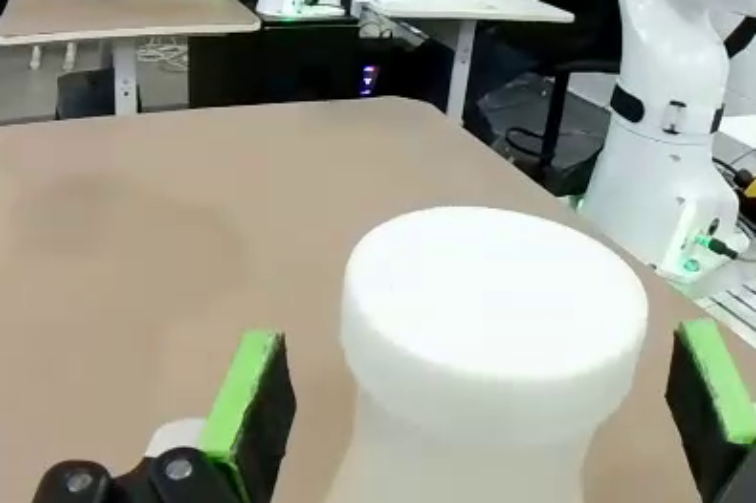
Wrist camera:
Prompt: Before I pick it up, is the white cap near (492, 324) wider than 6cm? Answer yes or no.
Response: No.

